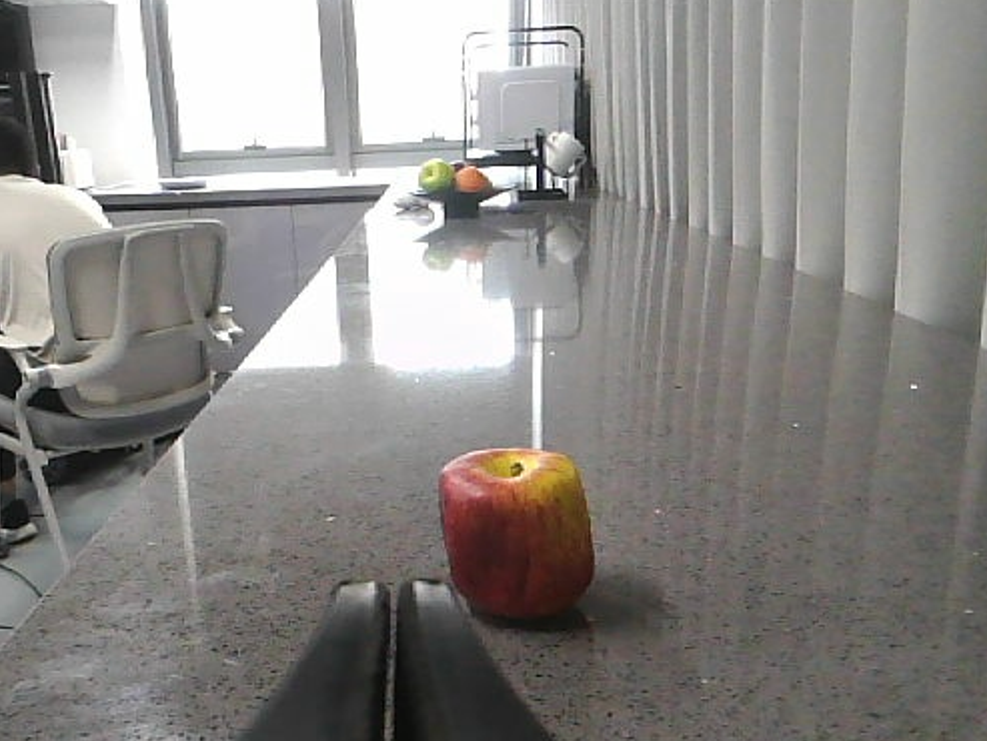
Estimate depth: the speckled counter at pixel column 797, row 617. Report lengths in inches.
16.5 in

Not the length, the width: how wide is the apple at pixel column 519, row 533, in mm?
60 mm

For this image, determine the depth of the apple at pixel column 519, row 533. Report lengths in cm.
40.2 cm

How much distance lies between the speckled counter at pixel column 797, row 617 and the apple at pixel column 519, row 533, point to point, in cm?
12.6 cm

